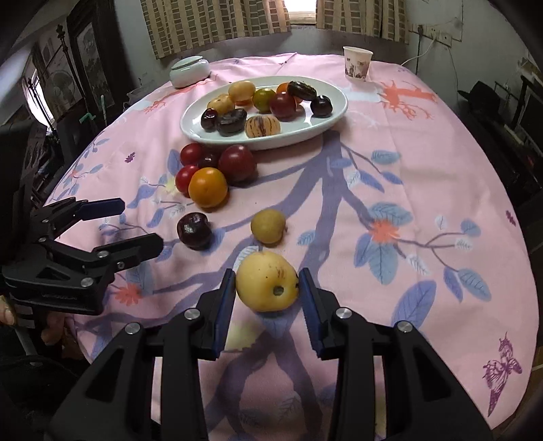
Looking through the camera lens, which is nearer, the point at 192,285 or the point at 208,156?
the point at 192,285

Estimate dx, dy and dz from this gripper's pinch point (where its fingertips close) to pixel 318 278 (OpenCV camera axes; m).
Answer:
(0.035, 0.005, 0.019)

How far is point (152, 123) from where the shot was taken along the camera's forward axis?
373 mm

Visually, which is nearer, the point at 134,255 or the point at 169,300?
the point at 134,255

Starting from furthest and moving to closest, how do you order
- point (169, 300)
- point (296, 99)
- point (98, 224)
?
point (296, 99) > point (98, 224) > point (169, 300)

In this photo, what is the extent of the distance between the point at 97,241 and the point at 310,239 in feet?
0.81

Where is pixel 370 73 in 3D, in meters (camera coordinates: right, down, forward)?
(0.274, -0.397, 0.406)

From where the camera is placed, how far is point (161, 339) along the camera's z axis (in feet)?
0.20

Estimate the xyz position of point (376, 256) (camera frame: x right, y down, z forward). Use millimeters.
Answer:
(84, 27, 146)

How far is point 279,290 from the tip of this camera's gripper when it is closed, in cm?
1.9

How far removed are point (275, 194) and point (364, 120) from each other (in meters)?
0.20

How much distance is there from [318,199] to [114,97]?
6.137 feet

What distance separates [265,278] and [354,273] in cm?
7.5

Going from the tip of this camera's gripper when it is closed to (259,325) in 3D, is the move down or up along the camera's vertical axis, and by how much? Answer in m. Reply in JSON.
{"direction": "down", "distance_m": 0.036}

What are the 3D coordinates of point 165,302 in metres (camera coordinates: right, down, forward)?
(-0.084, 0.066, 0.147)

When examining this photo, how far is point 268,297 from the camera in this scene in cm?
10.8

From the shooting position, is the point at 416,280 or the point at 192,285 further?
the point at 192,285

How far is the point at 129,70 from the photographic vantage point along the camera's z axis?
1.07m

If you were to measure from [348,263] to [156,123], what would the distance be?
447 millimetres

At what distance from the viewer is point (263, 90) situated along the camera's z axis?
0.900 feet

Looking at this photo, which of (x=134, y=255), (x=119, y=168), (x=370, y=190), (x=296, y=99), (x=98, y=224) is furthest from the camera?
(x=119, y=168)

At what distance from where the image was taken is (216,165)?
21.9 cm

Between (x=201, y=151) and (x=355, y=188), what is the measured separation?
182 millimetres

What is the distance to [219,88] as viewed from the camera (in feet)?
1.10

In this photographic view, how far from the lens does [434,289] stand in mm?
116

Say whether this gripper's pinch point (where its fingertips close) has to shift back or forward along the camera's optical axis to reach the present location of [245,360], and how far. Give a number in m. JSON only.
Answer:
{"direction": "back", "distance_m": 0.018}

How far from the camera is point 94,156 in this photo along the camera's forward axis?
13.61 inches
